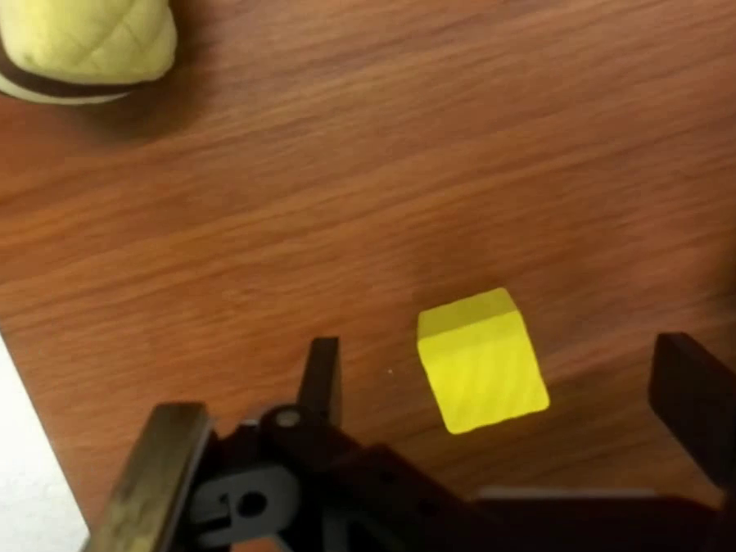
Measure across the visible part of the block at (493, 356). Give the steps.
Actual span ≈ 2.9 cm
Endpoints: (427, 377), (531, 345)
Apparent span = √((531 − 427)² + (377 − 345)²) = 109 px
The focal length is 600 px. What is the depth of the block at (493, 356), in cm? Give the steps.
Depth = focal length × actual span ÷ apparent span = 600 × 2.9 ÷ 109 = 16.0 cm
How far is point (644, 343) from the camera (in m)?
0.194
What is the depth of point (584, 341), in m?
0.195
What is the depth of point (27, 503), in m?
1.105
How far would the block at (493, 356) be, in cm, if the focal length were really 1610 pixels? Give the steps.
Depth = focal length × actual span ÷ apparent span = 1610 × 2.9 ÷ 109 = 42.8 cm
